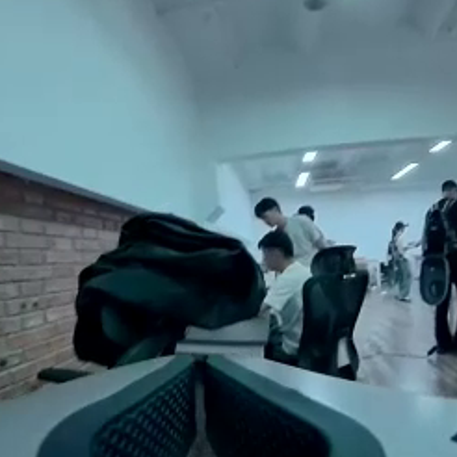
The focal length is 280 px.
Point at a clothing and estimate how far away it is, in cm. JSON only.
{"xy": [164, 285], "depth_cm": 44.6}
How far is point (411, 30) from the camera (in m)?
2.291
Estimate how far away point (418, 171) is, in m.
4.739
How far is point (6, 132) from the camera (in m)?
0.741
